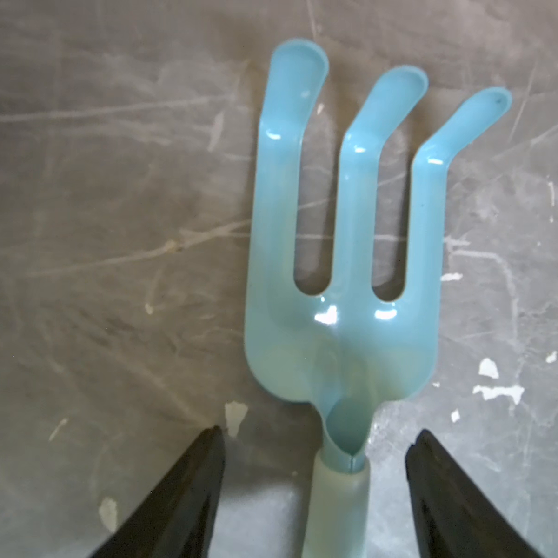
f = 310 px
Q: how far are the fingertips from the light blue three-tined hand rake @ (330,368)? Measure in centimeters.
~2.3cm
